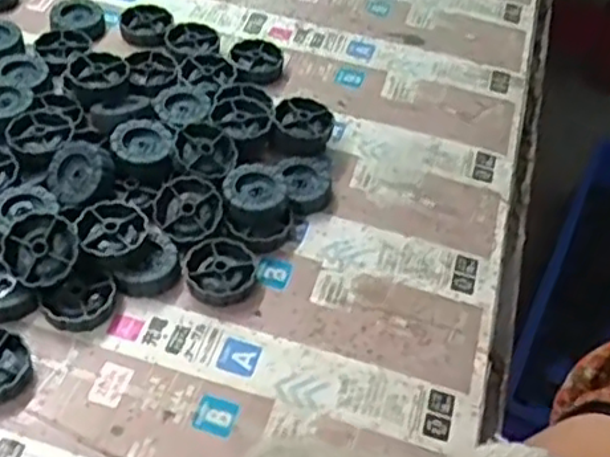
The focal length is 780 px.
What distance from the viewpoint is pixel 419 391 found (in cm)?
40.5

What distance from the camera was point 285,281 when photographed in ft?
1.453

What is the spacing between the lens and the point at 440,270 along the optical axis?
1.504 feet

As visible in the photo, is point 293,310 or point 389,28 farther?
point 389,28

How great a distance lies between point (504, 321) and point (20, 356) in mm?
265

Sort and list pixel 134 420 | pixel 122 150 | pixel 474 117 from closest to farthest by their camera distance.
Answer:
pixel 134 420
pixel 122 150
pixel 474 117

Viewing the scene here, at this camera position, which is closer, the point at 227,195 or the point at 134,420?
the point at 134,420

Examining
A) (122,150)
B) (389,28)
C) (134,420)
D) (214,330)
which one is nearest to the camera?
(134,420)

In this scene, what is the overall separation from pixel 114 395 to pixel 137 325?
0.043m

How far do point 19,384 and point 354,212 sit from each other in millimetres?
218

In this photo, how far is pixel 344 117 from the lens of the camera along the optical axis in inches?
21.09

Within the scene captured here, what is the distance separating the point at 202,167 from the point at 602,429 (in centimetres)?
26.6

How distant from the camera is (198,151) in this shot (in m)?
0.465

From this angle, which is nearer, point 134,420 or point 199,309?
point 134,420

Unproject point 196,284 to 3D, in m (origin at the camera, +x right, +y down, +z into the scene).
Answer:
(-0.059, 0.031, 0.426)

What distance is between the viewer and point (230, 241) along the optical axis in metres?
0.443

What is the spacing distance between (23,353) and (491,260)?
0.879ft

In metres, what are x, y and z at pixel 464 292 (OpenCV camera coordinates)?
(0.092, 0.037, 0.451)

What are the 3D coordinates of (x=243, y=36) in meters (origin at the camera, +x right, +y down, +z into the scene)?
(-0.046, -0.144, 0.585)

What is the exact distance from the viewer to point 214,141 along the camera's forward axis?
1.546 feet

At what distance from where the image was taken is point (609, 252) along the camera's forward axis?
1.279m

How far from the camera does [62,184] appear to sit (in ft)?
1.488

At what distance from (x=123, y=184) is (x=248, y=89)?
0.118m
